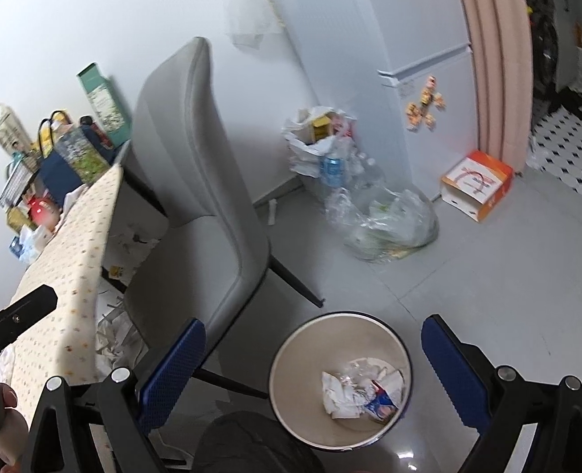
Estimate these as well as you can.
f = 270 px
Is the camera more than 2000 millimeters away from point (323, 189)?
Nope
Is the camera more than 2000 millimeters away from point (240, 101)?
Nope
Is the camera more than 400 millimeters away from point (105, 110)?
Yep
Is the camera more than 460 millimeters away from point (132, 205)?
Yep
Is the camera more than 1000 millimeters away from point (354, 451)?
Nope
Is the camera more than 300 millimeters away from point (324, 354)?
Yep
